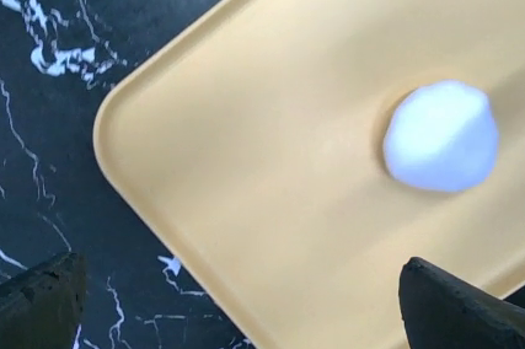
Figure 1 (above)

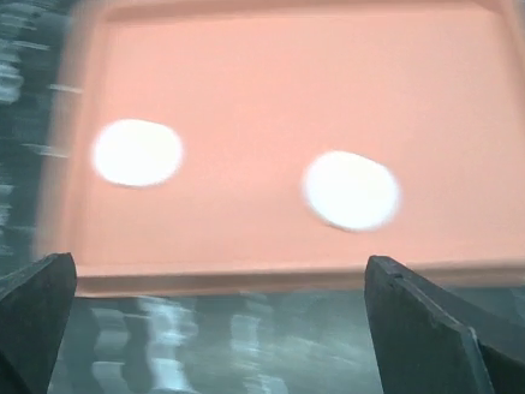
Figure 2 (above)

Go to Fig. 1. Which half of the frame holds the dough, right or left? Right
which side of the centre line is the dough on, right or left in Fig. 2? Right
